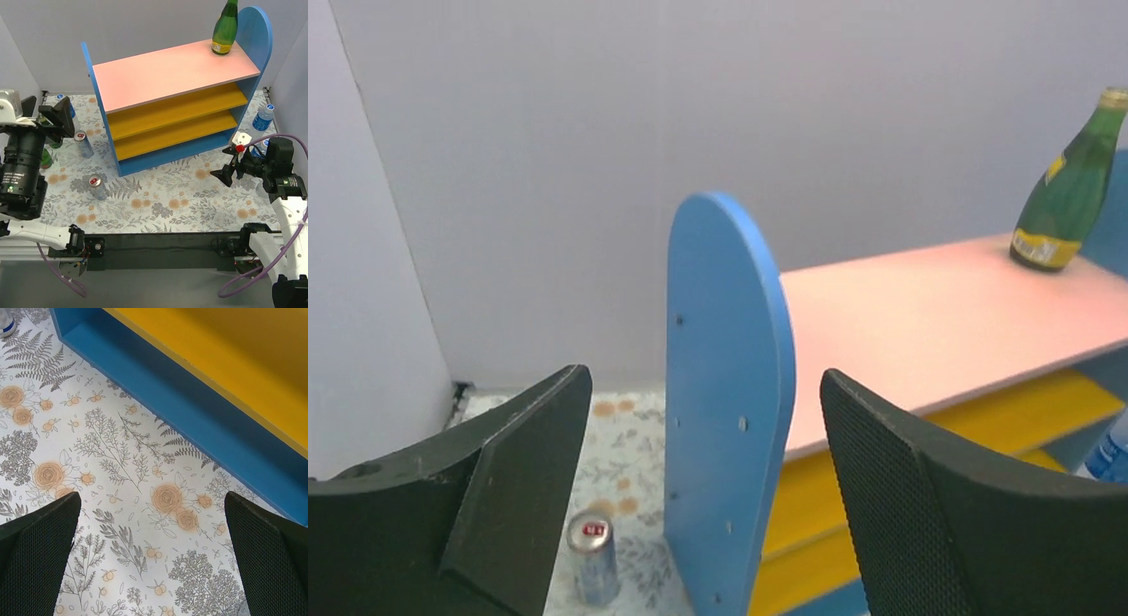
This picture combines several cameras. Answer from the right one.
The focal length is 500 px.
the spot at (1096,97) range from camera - 0.760 metres.
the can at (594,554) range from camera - 0.555 metres.
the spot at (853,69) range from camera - 0.692 metres.
